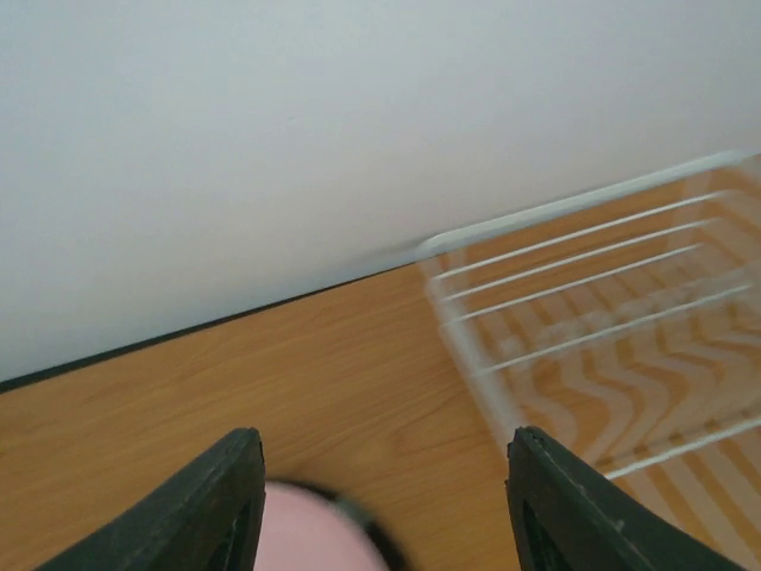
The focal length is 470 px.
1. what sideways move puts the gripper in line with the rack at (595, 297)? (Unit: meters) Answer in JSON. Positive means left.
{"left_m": -0.21}
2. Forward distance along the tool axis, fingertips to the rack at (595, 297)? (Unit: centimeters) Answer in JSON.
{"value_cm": 34}
